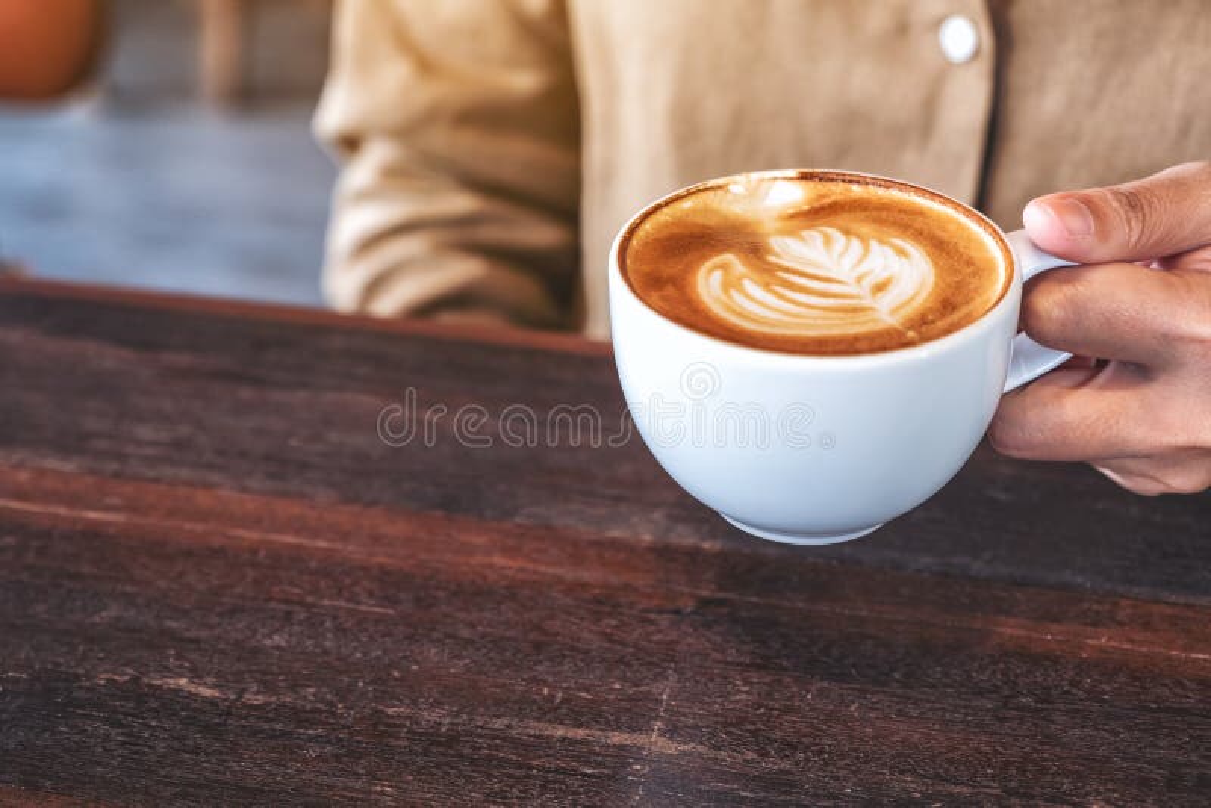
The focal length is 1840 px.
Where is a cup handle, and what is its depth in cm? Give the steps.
Location: (1022, 344)
Endpoints: (1025, 232), (1030, 380)
Size in the image = √((1030 − 1025)² + (380 − 232)²) = 148 px
True size ≈ 3.9 cm
Distance = focal length × true size ÷ size in the image = 1840 × 3.9 ÷ 148 = 48.5 cm
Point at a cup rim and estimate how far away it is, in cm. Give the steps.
Location: (803, 356)
Endpoints: (612, 253), (1017, 283)
Size in the image = √((1017 − 612)² + (283 − 253)²) = 406 px
True size ≈ 9.4 cm
Distance = focal length × true size ÷ size in the image = 1840 × 9.4 ÷ 406 = 42.6 cm
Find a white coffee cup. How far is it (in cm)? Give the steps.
Location: (818, 407)
Endpoints: (636, 421), (1067, 357)
Size in the image = √((1067 − 636)² + (421 − 357)²) = 436 px
True size ≈ 10.2 cm
Distance = focal length × true size ÷ size in the image = 1840 × 10.2 ÷ 436 = 43.0 cm
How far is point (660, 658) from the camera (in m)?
0.450
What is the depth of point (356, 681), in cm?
44.2
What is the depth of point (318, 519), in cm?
49.6
